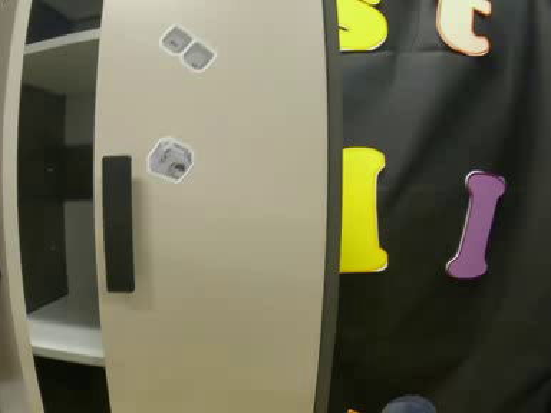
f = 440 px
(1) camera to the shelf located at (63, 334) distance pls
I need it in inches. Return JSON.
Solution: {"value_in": 21.2}
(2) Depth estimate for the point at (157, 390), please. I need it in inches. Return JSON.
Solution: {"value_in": 16.1}
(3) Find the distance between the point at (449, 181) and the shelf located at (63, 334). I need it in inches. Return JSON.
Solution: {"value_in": 35.0}
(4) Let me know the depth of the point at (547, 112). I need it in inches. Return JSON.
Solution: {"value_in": 37.7}
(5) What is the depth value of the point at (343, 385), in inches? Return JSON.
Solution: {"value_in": 39.2}
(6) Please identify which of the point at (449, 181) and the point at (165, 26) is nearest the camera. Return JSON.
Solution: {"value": "point at (165, 26)"}
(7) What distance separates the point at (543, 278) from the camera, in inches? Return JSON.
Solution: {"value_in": 37.9}
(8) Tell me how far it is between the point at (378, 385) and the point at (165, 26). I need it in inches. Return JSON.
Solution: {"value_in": 39.5}
